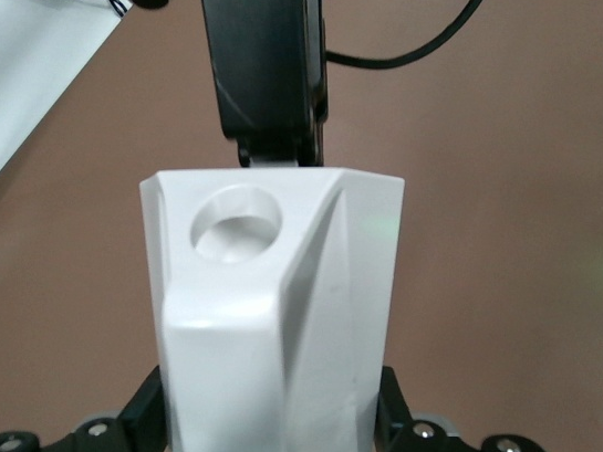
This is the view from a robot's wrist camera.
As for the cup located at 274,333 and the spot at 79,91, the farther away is the spot at 79,91.
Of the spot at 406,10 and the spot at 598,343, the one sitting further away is the spot at 406,10.
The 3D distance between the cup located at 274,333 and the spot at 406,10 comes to 837 mm.
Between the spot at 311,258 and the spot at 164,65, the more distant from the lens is the spot at 164,65.
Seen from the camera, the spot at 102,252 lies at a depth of 636 mm.
